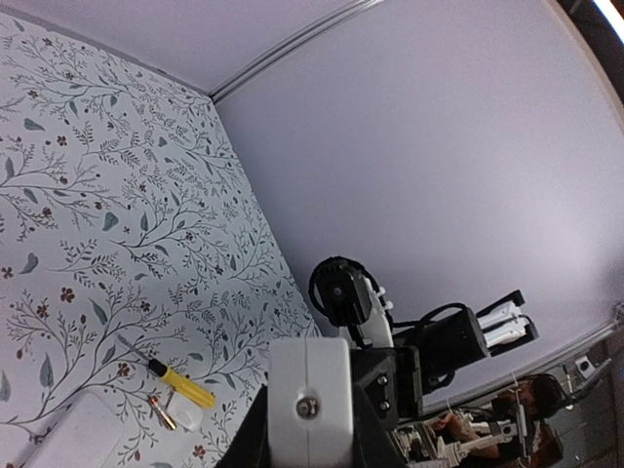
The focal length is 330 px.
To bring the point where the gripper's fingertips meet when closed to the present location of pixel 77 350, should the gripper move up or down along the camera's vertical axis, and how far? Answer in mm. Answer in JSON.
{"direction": "down", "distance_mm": 64}

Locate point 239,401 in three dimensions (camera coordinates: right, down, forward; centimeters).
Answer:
(-9.8, 24.0, 41.8)

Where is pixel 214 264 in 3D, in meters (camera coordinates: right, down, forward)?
(-0.155, 0.056, 0.524)

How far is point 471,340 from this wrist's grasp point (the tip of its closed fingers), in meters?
0.245

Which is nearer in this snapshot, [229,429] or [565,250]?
[229,429]

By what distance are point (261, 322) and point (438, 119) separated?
59.4 cm

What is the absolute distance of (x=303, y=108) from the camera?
81.1 centimetres

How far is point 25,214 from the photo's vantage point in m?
0.254

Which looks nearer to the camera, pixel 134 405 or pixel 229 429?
pixel 134 405

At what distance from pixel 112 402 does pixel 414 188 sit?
0.705 meters

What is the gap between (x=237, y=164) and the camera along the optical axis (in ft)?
2.562

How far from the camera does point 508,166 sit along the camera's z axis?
675mm

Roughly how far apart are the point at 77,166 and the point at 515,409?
1061 millimetres

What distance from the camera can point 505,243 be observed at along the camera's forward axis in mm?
686

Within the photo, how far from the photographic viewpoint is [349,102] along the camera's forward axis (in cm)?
77.7

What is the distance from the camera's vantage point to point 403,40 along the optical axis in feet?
2.383

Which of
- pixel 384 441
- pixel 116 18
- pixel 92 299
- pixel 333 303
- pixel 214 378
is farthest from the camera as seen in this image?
pixel 116 18

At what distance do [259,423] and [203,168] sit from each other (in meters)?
0.616

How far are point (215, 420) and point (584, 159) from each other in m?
0.924

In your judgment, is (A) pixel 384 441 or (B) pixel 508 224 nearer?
(A) pixel 384 441

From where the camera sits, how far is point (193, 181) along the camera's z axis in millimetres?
578

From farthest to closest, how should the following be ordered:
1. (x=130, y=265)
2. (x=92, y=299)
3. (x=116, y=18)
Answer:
(x=116, y=18) > (x=130, y=265) > (x=92, y=299)

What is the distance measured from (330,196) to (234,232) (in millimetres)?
271

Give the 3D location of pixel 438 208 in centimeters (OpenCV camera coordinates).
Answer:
(29.8, -5.1, 73.1)

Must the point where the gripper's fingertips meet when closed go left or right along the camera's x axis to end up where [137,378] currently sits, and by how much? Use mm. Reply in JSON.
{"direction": "left", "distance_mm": 184}

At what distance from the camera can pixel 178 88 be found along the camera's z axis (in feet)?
2.223

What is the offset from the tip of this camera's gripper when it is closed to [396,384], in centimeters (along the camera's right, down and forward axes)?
(6.8, 7.0, 14.4)
